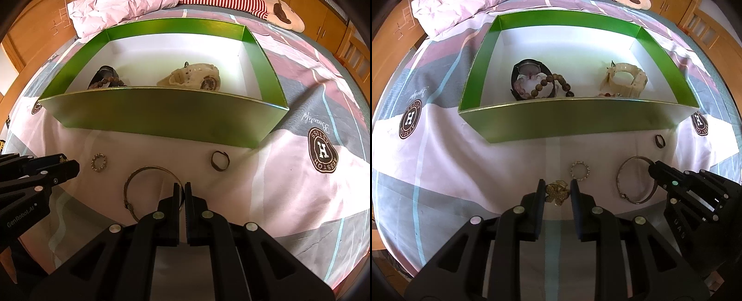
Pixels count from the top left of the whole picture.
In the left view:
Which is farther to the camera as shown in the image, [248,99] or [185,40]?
[185,40]

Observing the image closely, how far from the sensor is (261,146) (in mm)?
144

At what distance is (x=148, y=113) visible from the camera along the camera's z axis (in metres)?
0.119

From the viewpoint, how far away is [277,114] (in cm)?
8.9

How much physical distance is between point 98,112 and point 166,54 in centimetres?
18.6

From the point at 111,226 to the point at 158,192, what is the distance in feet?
0.237

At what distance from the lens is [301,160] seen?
140 mm

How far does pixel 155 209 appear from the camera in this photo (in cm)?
12.8

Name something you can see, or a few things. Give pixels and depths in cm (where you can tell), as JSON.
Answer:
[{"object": "thin metal bangle", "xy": [129, 185]}, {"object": "box", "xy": [161, 113], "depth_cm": 11.7}]

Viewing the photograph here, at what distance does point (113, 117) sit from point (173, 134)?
0.066 meters

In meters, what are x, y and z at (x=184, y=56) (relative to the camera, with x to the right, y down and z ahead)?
(0.003, -0.173, 0.220)

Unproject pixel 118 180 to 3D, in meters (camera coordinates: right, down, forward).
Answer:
(-0.069, 0.031, 0.140)

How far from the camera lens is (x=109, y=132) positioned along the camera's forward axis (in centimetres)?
16.2

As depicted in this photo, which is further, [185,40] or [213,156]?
[185,40]

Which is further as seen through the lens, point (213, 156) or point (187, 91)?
point (213, 156)

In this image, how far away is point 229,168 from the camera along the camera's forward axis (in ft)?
0.463

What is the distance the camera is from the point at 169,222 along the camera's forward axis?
74mm

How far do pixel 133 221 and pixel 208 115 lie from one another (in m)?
0.120
